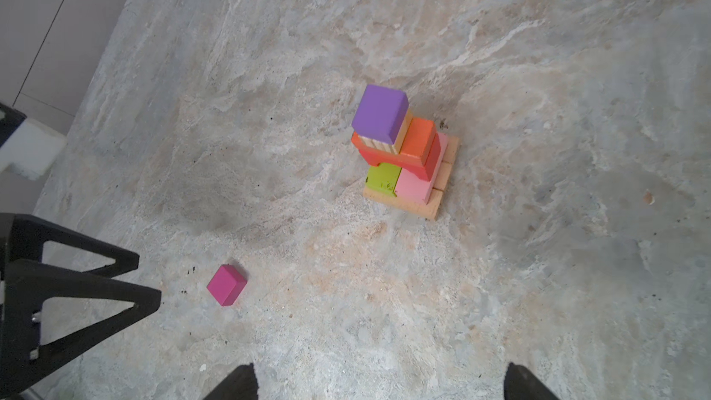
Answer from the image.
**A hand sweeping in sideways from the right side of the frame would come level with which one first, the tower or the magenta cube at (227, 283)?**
the tower

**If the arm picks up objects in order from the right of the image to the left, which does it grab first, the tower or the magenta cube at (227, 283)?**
the tower

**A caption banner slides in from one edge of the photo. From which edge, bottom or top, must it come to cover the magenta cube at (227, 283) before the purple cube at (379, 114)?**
bottom

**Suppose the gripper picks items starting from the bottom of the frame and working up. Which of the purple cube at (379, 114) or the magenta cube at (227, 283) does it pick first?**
the magenta cube

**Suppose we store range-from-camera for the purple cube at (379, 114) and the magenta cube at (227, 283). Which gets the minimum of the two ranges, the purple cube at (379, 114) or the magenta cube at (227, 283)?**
the purple cube

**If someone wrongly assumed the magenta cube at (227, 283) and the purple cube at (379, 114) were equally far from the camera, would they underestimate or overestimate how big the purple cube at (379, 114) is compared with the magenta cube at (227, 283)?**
overestimate

